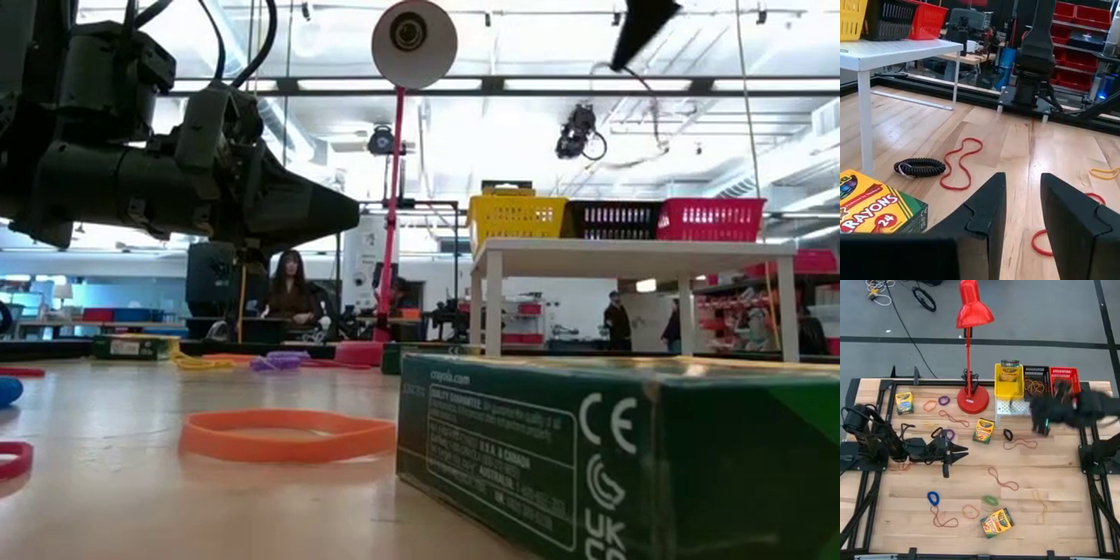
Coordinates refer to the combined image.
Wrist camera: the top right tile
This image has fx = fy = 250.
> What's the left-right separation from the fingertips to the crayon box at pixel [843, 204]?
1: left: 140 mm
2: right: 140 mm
1
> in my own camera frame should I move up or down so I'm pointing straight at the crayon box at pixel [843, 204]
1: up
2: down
2
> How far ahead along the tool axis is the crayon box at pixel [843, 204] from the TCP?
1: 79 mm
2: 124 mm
1
